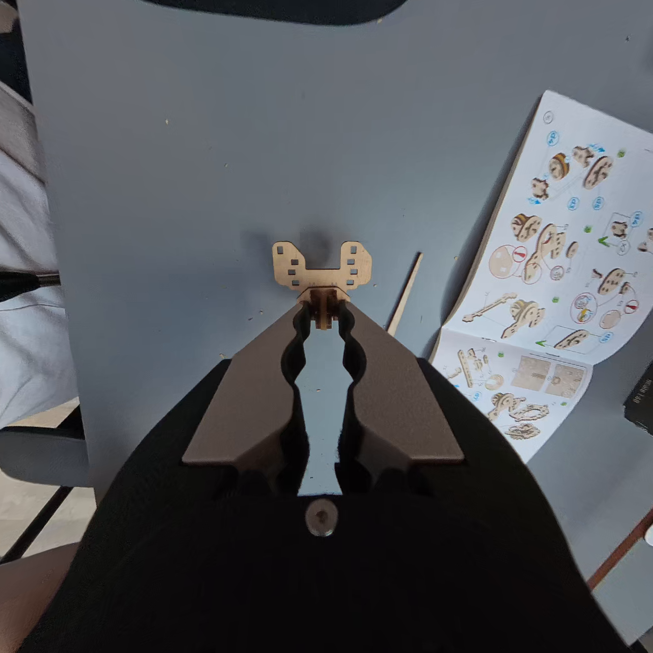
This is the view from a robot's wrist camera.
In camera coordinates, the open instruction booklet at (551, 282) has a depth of 7.5 inches.
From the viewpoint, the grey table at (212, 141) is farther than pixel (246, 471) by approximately 3.8 inches.
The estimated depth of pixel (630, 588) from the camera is 14.5 inches.
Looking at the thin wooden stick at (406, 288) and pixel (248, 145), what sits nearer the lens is pixel (248, 145).
